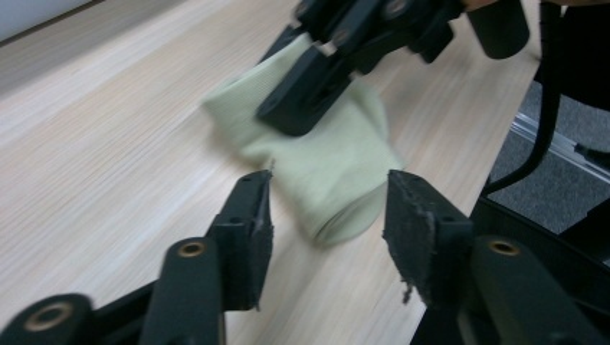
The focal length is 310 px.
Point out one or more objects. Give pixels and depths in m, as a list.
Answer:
- sock (324, 166): 0.144 m

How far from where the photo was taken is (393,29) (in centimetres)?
12.0

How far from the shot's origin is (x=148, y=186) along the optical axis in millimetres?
141

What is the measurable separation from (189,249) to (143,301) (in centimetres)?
1.3

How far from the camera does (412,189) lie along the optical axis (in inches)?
3.34

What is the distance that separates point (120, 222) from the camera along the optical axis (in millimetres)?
132

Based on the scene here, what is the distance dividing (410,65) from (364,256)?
13.4 centimetres

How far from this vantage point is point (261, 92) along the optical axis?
0.459 feet

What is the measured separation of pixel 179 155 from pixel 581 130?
1.37 m

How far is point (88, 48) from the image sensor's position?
6.81 inches

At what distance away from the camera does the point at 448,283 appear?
0.07 m

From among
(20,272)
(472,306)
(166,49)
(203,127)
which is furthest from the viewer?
(166,49)

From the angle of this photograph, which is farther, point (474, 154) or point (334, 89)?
point (474, 154)

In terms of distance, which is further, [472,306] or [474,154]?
[474,154]

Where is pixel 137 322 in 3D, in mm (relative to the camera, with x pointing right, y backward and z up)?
(-33, -62, -30)

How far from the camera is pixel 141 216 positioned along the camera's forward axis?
0.13 meters

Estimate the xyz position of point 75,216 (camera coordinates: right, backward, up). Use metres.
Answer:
(-0.096, -0.130, -0.018)

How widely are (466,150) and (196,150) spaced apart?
0.15 metres
